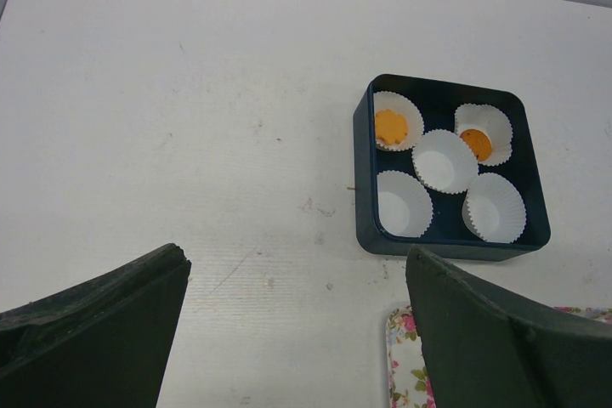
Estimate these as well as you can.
Query: Looking at a transparency of this image from the side where it reads correctly, is the dark blue box near <436, 97> to the right or left?
Options: right | left
Result: right
Query: Pulling the dark blue box near <436, 97> to centre it in the picture: is the leading edge its left or right side?
Options: right | left
Result: left
